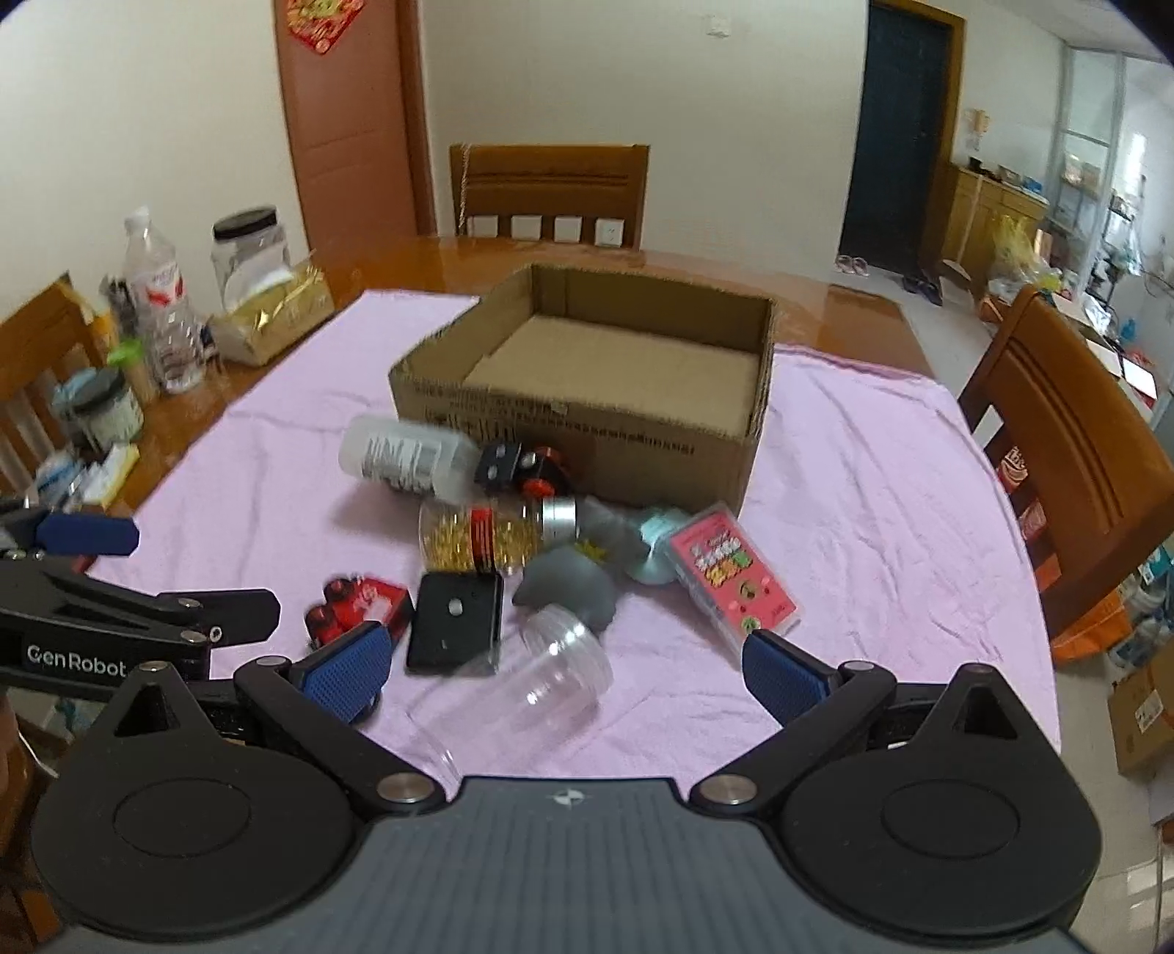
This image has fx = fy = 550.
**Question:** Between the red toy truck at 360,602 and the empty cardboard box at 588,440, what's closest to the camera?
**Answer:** red toy truck

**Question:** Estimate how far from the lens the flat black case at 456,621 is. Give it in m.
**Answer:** 0.297

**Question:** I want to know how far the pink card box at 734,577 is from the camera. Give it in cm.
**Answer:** 30.0

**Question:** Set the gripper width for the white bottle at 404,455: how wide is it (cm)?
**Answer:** 4.4

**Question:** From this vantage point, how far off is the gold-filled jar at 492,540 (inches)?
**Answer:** 12.1

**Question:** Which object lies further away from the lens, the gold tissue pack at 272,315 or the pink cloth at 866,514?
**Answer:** gold tissue pack

